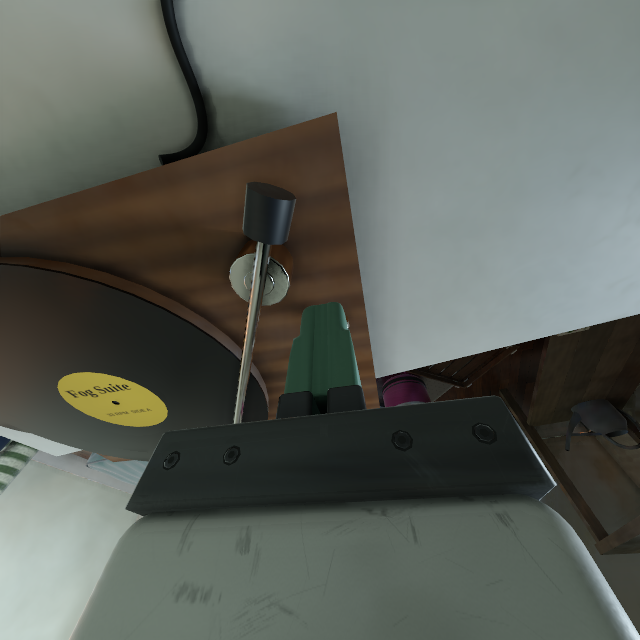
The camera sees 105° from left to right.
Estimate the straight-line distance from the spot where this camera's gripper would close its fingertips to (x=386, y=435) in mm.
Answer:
77

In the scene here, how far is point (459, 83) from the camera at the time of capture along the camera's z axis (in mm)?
150

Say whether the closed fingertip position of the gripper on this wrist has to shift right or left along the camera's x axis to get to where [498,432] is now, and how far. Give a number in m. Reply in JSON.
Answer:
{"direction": "right", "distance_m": 0.034}

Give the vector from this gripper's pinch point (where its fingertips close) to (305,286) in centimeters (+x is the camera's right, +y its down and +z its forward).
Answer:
(-1.5, -3.0, 4.3)

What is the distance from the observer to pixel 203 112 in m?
0.154

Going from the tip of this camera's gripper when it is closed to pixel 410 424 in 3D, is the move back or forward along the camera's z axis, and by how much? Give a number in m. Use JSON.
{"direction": "back", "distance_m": 0.072}

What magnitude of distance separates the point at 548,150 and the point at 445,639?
10.18 inches

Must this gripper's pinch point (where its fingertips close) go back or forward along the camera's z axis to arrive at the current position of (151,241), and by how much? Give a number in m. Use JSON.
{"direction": "forward", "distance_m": 0.023}

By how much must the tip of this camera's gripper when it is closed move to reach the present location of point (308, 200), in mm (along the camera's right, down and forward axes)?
(-11, -74, 7)

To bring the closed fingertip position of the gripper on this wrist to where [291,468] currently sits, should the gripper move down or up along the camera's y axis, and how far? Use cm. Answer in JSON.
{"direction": "down", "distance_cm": 2.9}

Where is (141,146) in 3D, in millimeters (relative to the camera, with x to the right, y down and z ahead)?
(-127, -123, 172)

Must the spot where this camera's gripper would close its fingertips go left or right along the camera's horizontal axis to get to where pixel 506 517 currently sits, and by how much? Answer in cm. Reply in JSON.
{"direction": "right", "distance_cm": 2.8}

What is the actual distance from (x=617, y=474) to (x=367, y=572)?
107.58 inches

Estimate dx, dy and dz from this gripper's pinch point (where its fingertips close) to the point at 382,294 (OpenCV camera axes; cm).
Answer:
(5.9, -3.2, 11.8)

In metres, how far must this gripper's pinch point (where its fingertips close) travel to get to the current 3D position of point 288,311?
0.066

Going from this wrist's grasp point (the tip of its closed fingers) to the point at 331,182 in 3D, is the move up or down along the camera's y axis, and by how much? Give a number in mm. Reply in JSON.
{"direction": "up", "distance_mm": 81}

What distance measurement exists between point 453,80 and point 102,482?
4010mm

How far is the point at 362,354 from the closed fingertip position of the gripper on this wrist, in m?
0.097

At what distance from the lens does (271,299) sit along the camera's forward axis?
5.95 inches

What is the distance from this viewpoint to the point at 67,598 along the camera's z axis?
2.192m
